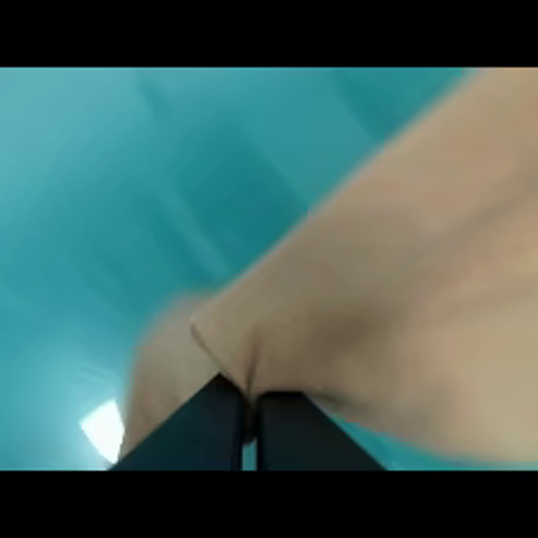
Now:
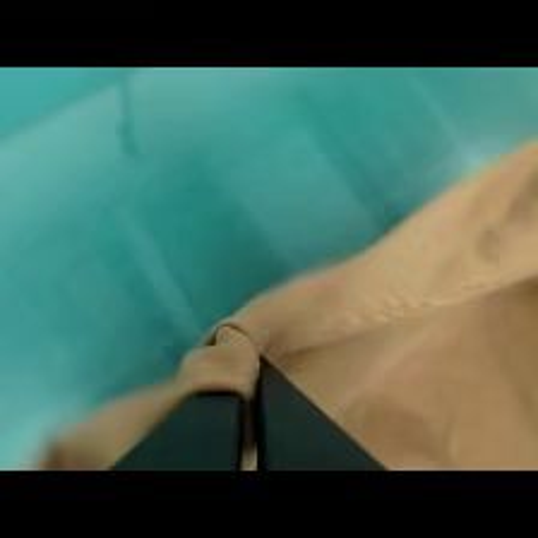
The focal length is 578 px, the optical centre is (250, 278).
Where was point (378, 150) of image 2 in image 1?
out of view
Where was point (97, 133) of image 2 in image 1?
out of view
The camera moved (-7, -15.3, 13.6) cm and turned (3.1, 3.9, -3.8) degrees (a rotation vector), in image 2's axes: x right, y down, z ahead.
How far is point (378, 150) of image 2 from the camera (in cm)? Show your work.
Match in image 1: out of view, so can't triangulate
Depth by eye ≈ 43.1 cm
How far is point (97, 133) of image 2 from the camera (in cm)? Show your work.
Match in image 1: out of view, so can't triangulate
Depth by eye ≈ 40.5 cm
